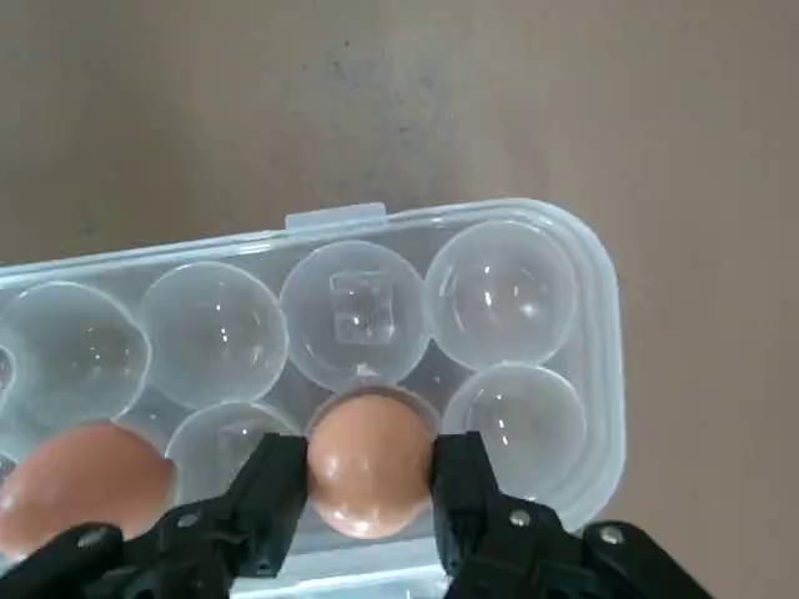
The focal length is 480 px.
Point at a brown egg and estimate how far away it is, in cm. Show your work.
Position in the image: (370, 459)
Edge pixels: (364, 538), (374, 391)
Span in pixels = √((374 − 364)² + (538 − 391)²) = 147 px
Actual span ≈ 3.8 cm
Distance from the camera = focal length × actual span ÷ span in pixels = 480 × 3.8 ÷ 147 = 12.4 cm
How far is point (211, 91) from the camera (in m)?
0.173
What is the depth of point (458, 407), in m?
0.168
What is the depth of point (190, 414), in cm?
16.6
